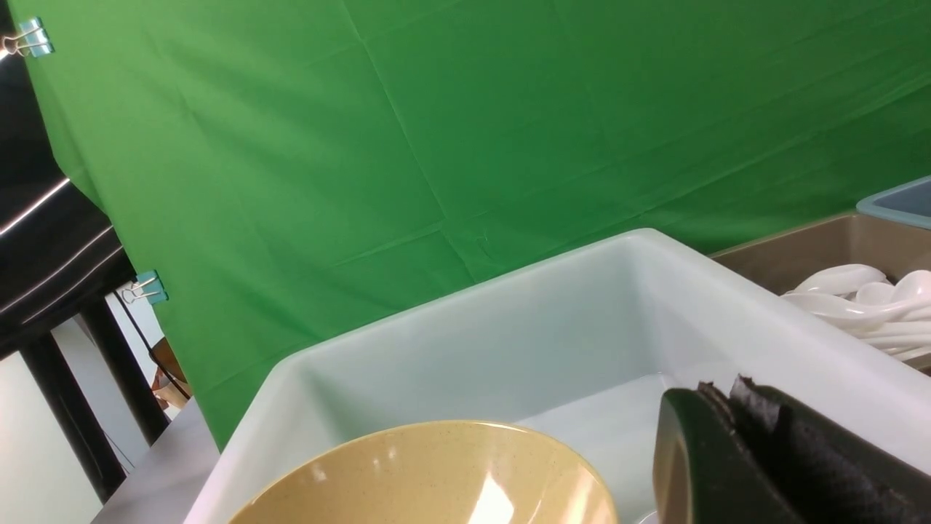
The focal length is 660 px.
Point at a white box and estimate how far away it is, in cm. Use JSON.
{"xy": [639, 247], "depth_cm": 64.1}
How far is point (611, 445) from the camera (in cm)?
58.8
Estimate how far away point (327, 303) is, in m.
0.701
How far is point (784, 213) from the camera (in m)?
0.719
